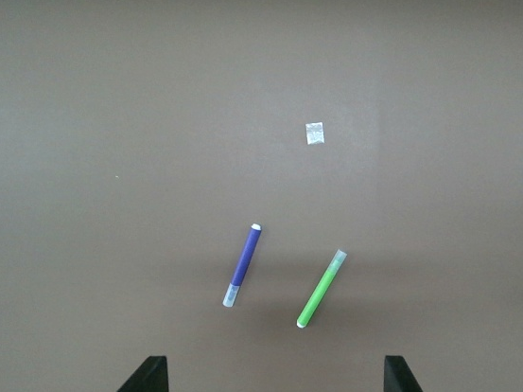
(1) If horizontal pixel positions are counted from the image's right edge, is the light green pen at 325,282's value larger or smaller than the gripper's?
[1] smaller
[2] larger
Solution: [1]
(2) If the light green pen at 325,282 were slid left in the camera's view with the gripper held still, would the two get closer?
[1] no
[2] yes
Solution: [2]
